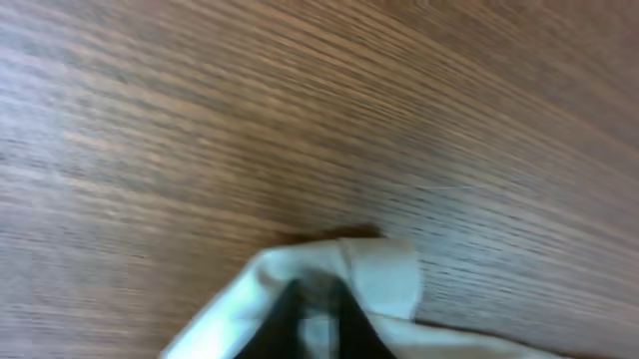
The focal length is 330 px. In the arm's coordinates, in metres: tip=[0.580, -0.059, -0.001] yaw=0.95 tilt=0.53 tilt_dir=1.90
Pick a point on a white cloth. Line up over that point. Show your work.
White cloth: pixel (375, 263)
Where the gripper would land: (311, 287)
Error right in the picture ≈ 0.023 m
Error up in the picture ≈ 0.005 m
Picture right, in the arm's axes = (cos(yaw), sin(yaw)) = (cos(0.95), sin(0.95)) = (0.582, 0.813)
Picture up, in the arm's axes = (-sin(yaw), cos(yaw)) = (-0.813, 0.582)
Move = error right × picture right + error up × picture up = 0.023 × (0.582, 0.813) + 0.005 × (-0.813, 0.582) = (0.009, 0.022) m
New position = tip + move = (0.580, -0.059) + (0.009, 0.022) = (0.589, -0.037) m
Distance to move = √(0.009² + 0.022²) = 0.024 m
Lined up already (within 0.02 m)? 0.024 ≥ 0.02, so no
